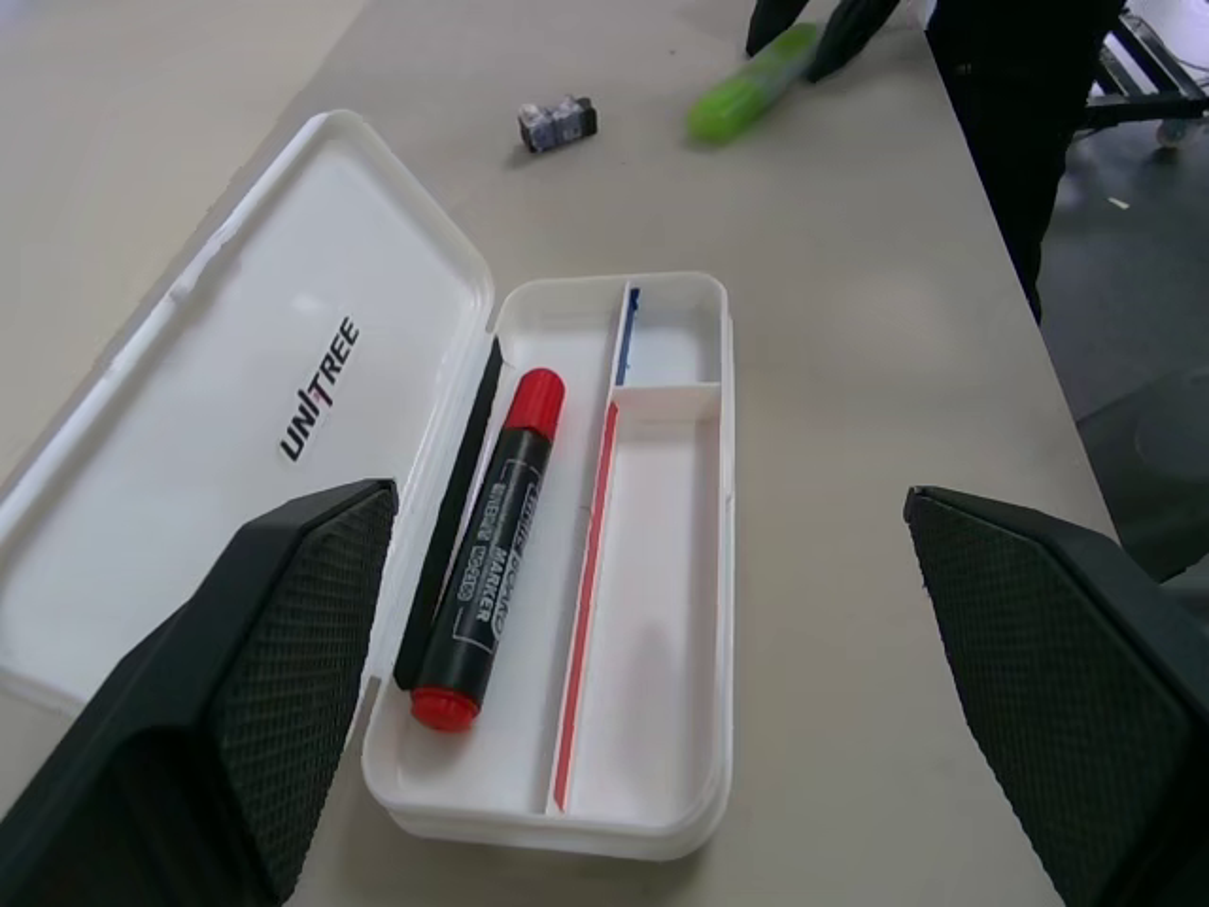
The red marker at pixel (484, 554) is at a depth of 223 millimeters.
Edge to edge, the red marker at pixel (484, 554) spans 18 millimeters.
